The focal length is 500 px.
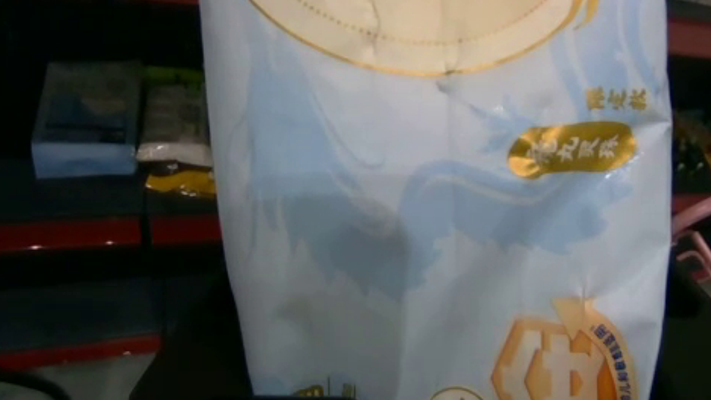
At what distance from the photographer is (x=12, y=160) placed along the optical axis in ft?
2.20

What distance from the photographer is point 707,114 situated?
45.17 inches

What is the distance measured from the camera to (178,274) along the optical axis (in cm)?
104.5

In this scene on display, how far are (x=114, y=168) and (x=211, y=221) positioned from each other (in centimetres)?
14.4

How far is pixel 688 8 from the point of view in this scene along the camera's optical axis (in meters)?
0.55

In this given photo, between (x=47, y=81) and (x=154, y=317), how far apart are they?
1.633 ft

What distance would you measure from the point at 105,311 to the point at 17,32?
52.6 cm

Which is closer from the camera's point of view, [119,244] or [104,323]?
[119,244]

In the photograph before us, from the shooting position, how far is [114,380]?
1.01m

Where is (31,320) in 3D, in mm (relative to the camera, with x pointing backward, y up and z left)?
(-960, -219, 590)

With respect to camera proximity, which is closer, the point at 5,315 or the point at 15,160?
the point at 15,160

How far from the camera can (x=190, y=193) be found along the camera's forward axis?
711mm

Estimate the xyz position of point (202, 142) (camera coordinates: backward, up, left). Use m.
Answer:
(-0.713, 0.081, 0.213)

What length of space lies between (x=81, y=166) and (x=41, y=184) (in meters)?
0.05

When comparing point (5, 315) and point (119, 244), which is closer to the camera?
point (119, 244)

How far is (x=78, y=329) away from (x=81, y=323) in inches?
0.45

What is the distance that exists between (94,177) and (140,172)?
0.181 ft

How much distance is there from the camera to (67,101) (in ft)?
2.26

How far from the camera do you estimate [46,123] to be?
2.176ft

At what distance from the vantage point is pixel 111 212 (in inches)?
26.67

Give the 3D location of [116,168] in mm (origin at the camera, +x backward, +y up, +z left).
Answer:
(-685, 42, 317)
